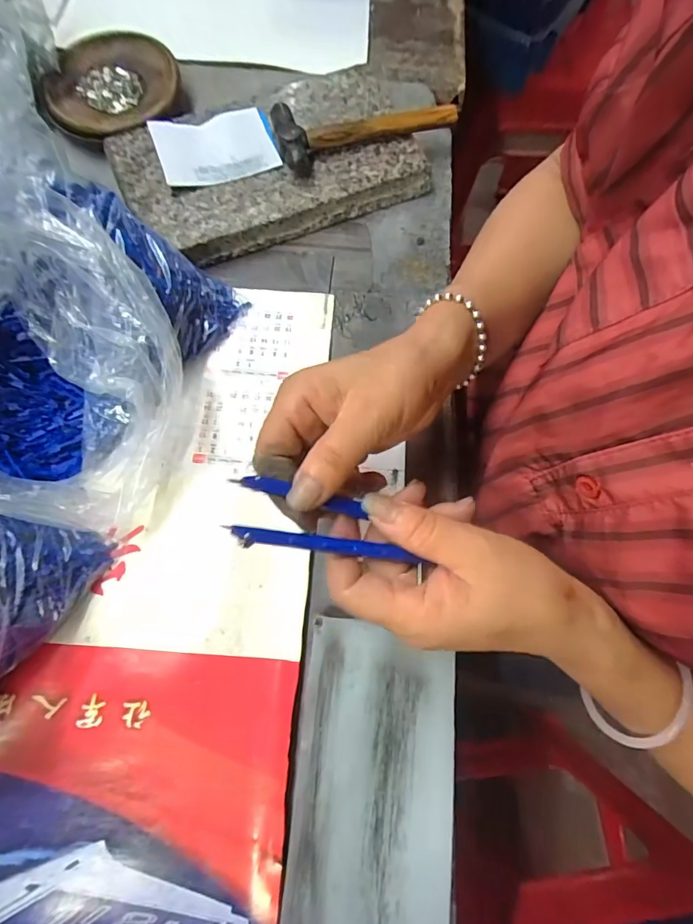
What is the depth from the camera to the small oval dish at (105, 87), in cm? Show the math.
Edge pixels: (40, 87), (180, 87)
True size across the view ≈ 12.4 cm
Size in the image = 180 - 40 = 140 px
Focal length ≈ 460 px
Depth = focal length * true size / size in the image = 460 * 12.4 / 140 = 40.7 cm
